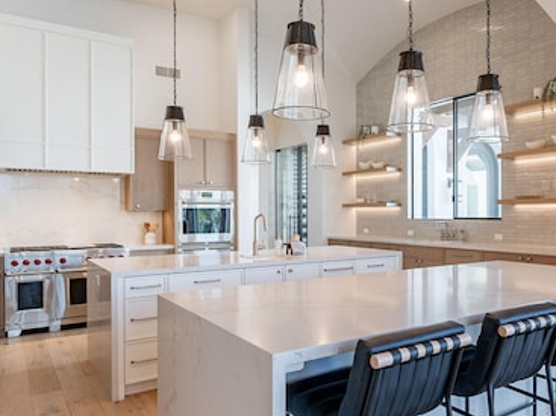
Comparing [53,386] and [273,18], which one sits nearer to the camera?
[53,386]

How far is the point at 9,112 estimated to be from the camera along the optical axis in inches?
222

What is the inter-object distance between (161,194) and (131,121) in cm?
96

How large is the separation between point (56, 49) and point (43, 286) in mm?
2586

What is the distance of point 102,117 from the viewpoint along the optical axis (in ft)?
19.8

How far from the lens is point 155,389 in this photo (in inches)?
146

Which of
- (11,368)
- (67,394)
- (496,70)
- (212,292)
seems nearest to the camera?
(212,292)

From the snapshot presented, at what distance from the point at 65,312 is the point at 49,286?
335 mm

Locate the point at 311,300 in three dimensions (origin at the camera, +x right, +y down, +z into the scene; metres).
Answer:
(0.16, 0.42, 2.20)

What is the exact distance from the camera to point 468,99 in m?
5.98

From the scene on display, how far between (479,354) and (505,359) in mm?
95

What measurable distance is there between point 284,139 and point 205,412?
304 inches

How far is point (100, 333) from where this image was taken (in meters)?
3.91

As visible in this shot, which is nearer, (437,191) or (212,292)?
(212,292)

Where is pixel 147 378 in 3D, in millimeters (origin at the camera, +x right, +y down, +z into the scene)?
(-905, 1229, 3681)

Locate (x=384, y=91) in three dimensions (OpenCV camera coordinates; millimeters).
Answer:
(1623, -1769, 7212)

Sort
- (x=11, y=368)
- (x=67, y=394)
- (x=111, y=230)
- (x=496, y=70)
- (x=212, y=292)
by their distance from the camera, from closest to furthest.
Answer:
(x=212, y=292) < (x=67, y=394) < (x=11, y=368) < (x=496, y=70) < (x=111, y=230)

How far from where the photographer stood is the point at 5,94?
5626mm

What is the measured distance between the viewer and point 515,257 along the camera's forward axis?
4604 mm

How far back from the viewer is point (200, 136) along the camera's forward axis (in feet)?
21.0

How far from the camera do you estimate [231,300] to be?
2253mm

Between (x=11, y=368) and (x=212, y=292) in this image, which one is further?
(x=11, y=368)

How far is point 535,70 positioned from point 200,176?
165 inches
